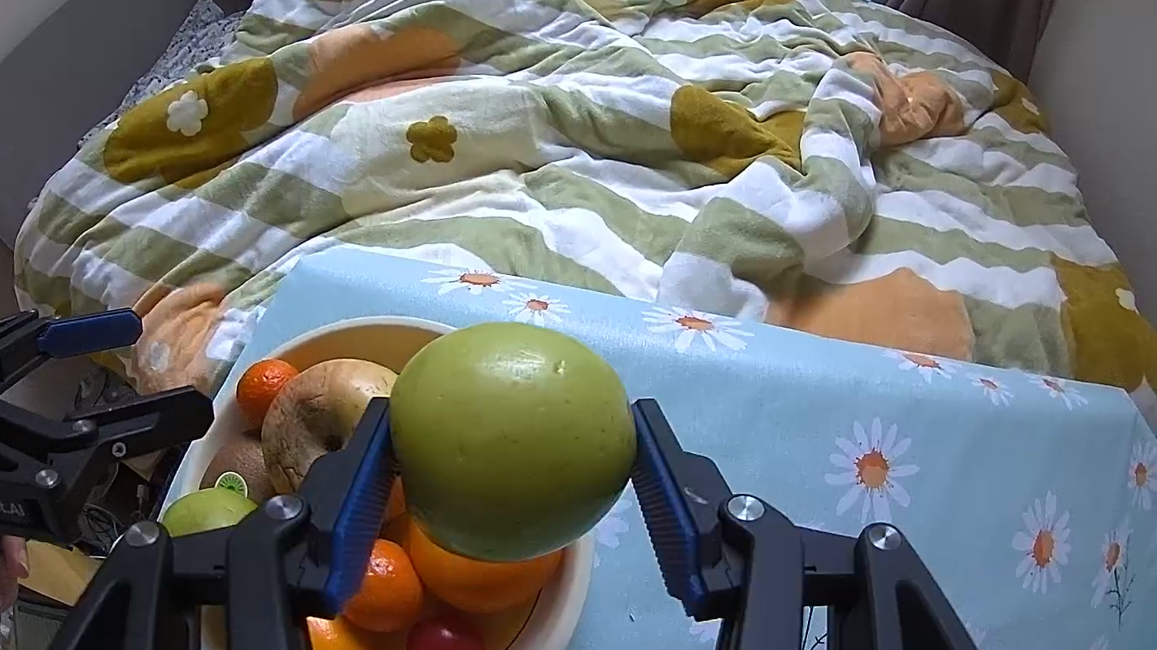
Looking at the bowl at (529, 638), would the green apple at (510, 420) have to come closer to the camera or go farther from it to end up there?
Answer: farther
Suppose the fingers open to 9 centimetres. Is the green apple at (510, 420) narrow enough to slip between them?
Answer: yes
The green apple at (510, 420) stays where it is. Does the bowl at (529, 638) need to move up or down in the image to get there?
Answer: up
